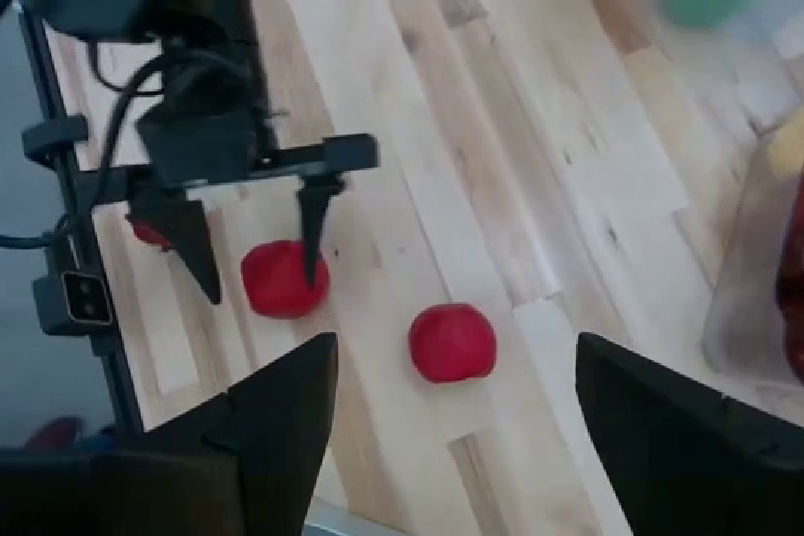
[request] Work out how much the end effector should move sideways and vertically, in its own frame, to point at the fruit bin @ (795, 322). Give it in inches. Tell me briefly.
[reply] You'd move 9.6 inches to the right and 3.5 inches down.
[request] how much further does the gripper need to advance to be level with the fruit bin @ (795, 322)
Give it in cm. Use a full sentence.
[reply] To be level with the fruit bin @ (795, 322), the gripper must still advance 18.8 centimeters.
